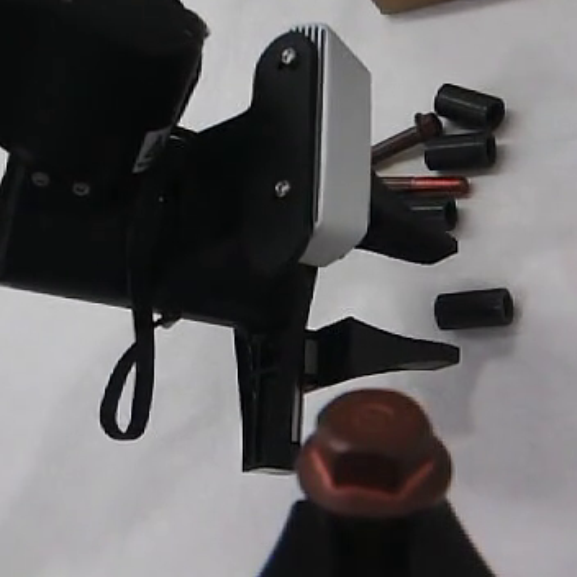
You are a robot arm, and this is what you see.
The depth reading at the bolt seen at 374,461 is 3.7 in.
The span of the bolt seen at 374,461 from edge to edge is 0.7 in.
